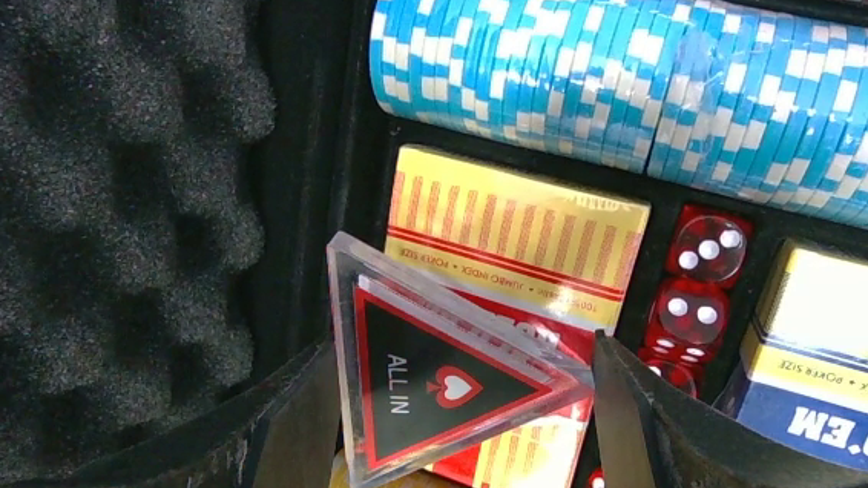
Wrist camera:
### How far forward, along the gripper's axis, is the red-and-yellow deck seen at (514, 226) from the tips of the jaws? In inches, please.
1.0 in

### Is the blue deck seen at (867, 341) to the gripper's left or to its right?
right

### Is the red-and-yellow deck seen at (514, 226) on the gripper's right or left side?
right

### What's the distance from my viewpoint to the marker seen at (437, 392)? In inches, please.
5.5 in

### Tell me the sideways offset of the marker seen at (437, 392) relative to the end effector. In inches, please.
left by 0.3 in

